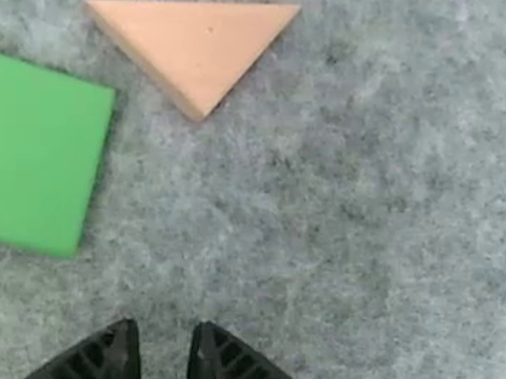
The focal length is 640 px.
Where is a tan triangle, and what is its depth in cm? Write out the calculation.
Location: (196, 42)
Endpoints: (190, 117), (193, 2)
Span in the image = √((193 - 190)² + (117 - 2)²) = 115 px
Real span ≈ 2.3 cm
Distance from the camera = focal length × real span / span in the image = 640 × 2.3 / 115 = 12.8 cm
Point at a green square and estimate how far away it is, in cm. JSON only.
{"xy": [5, 146], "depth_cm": 12.0}
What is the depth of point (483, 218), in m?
0.157
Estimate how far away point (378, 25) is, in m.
0.152
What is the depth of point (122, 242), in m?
0.133
